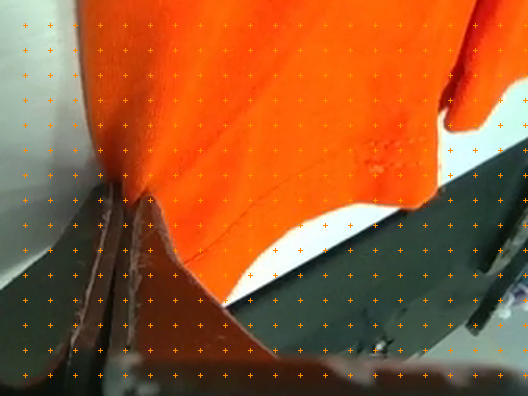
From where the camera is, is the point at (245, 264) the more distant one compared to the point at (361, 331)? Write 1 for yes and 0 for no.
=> 0
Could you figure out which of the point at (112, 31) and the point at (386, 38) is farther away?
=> That's the point at (386, 38).
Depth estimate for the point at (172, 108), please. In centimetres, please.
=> I'd say 13.8 cm.
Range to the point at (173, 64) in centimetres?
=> Looks like 13.2 cm.
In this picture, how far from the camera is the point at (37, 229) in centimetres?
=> That's 13.9 cm.
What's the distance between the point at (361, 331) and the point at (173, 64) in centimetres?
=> Estimated: 21.4 cm.
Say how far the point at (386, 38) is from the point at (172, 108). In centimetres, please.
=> Estimated: 7.1 cm.
